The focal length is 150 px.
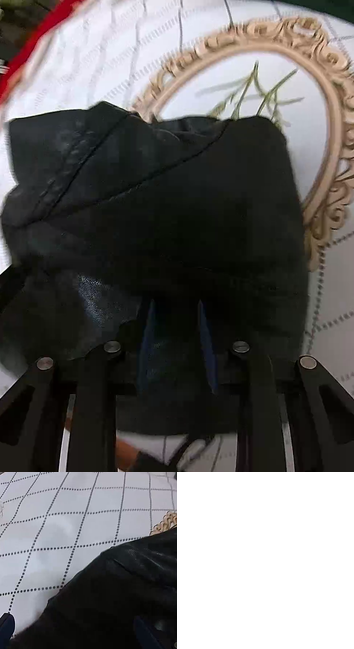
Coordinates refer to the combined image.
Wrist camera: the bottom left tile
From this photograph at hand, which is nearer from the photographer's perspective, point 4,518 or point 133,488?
point 4,518

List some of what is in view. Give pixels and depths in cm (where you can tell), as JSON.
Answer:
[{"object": "bed", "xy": [48, 518], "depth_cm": 20.7}, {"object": "black leather jacket", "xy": [131, 600]}]

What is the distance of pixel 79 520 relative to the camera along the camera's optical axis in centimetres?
21.3

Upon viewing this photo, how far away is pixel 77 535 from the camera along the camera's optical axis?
0.670 ft

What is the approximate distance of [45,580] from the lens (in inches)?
7.03

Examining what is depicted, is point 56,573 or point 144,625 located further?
point 56,573

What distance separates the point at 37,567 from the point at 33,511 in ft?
0.303

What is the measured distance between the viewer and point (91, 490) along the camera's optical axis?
23.6 centimetres

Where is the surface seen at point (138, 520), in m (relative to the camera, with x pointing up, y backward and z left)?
(0.068, -0.227, -0.085)

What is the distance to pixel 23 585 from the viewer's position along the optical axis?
0.172m

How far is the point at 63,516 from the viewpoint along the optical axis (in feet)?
0.692

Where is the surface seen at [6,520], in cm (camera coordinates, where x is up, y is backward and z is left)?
(6.6, -19.7, 12.7)

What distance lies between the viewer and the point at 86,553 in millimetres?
198

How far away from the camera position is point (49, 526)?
203mm

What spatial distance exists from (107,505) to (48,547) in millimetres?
120

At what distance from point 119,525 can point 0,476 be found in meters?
0.258

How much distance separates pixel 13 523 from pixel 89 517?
0.384ft

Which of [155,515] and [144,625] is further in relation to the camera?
[155,515]
